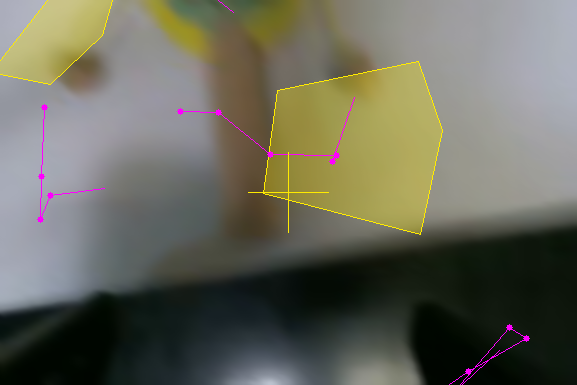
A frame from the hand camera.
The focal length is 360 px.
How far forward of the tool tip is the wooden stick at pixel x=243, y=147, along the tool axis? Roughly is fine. 30 millimetres.
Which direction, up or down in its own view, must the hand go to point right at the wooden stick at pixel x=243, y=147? Up.
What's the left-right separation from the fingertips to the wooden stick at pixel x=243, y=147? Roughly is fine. 8 millimetres to the left.
